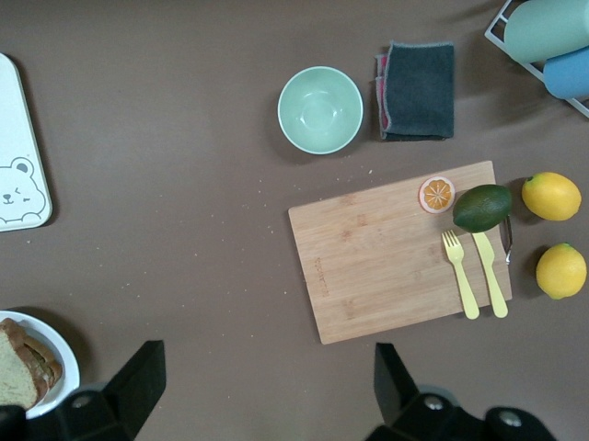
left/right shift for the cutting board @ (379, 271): Right: 14.9 cm.
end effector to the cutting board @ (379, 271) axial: 40.9 cm.
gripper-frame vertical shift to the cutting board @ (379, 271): Down: 6.9 cm.
